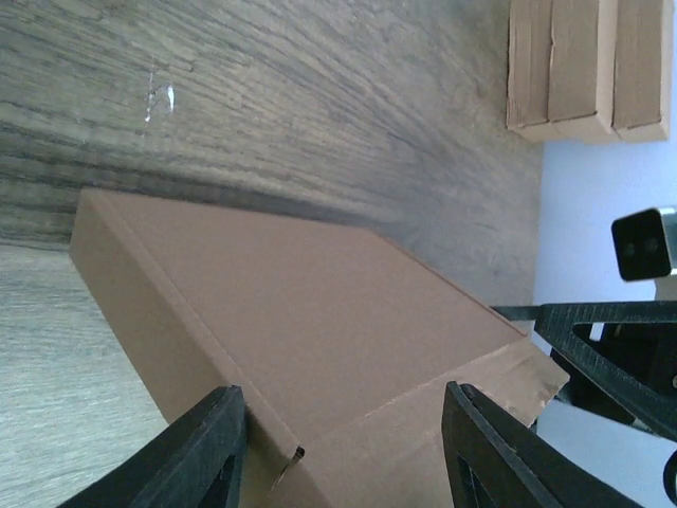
Q: Range to the spot at [87, 388]? I need it in millimetres. Return JSON.
A: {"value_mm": 186}
Q: Depth estimate for the spot at [502, 478], please. I need it in millimetres. Return JSON.
A: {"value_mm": 62}
Q: Find the depth of the spot at [469, 233]. I need it in millimetres. Return JSON.
A: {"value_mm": 474}
Q: Identify whichever of the spot at [26, 76] and the spot at [630, 232] lies farther from the camera. Return JSON.
A: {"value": "spot at [630, 232]"}
Q: How far off is the spot at [220, 84] from the spot at [290, 297]? I need it in millimetres. Return JSON.
A: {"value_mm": 142}
Q: whats closer to the camera the spot at [220, 84] or the spot at [290, 297]
Return JSON.
A: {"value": "spot at [290, 297]"}
